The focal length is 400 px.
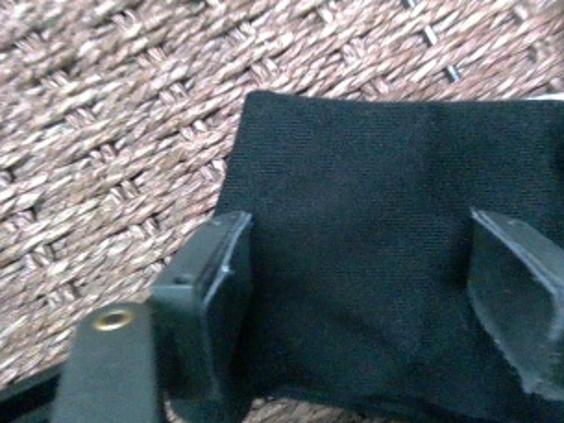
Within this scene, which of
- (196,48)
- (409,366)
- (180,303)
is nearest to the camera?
(180,303)

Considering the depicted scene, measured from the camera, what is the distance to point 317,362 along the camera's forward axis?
9.4 cm

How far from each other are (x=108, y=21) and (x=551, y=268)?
124 mm

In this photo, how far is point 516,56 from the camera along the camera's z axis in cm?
10.9

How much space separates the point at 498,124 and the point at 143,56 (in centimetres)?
9.5

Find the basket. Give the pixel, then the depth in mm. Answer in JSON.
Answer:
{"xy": [50, 132], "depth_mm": 117}

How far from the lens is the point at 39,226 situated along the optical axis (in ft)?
0.39

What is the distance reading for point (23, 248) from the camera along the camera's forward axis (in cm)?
11.7

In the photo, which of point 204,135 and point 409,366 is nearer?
point 409,366

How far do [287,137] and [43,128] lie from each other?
2.79 inches

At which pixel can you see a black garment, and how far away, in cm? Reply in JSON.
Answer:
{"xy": [392, 205], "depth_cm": 9.3}

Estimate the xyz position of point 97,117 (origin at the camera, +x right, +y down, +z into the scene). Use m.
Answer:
(-0.051, -0.026, 0.116)

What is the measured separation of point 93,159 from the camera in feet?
0.38

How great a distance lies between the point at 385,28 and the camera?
0.11 meters

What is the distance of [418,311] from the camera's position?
0.09m

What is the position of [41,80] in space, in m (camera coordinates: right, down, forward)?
(-0.065, -0.036, 0.117)

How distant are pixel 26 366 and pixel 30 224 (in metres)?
0.04

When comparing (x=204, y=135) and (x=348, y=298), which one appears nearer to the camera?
(x=348, y=298)

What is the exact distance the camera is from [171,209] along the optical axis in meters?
0.12
